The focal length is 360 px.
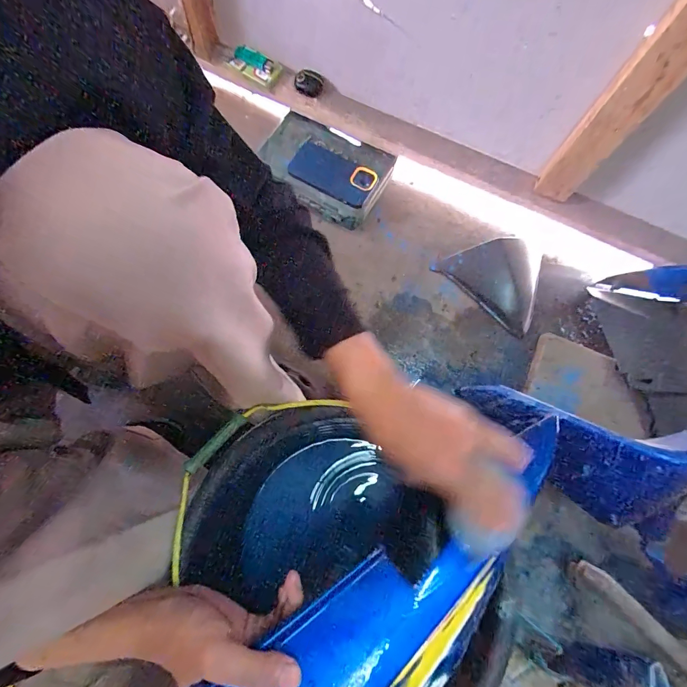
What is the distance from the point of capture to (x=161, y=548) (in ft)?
1.09

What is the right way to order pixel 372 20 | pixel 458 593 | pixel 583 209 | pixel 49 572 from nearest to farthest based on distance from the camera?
pixel 49 572 < pixel 458 593 < pixel 372 20 < pixel 583 209

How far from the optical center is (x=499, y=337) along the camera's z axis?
27.25 inches

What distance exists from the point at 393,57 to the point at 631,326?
656 millimetres

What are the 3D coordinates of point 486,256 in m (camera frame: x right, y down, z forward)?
(0.276, -0.169, 0.688)

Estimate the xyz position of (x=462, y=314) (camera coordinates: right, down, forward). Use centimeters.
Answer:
(23.3, -5.6, 69.9)

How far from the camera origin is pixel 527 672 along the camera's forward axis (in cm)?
48.2

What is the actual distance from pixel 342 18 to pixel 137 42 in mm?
585

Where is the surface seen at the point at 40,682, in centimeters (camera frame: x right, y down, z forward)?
(-52.4, 58.7, 61.7)

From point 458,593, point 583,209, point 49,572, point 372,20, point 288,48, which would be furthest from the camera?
point 288,48

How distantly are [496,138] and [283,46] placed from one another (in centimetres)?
47.8

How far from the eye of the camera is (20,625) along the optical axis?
0.21 metres

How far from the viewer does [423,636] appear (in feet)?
0.93

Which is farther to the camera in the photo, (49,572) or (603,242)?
(603,242)

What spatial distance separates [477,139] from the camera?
67.3 cm

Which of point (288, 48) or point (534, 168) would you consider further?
point (288, 48)

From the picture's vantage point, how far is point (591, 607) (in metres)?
0.54

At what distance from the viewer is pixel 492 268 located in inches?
27.07

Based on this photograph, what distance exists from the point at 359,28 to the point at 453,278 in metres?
0.46

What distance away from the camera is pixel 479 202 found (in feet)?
2.33

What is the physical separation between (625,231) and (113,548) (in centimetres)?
87.3

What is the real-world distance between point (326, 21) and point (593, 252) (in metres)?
0.67
